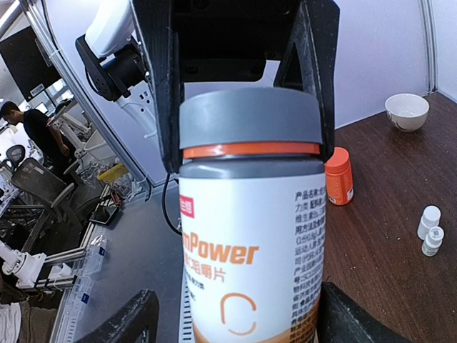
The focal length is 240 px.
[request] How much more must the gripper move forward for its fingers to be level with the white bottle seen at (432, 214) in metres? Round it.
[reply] 0.17 metres.
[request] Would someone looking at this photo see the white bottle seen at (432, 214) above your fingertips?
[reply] Yes.
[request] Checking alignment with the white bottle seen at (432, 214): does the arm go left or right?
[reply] Hmm, right.
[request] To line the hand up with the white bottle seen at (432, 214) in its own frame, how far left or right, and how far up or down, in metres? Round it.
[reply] Move the gripper 0.30 metres right and 0.09 metres down.
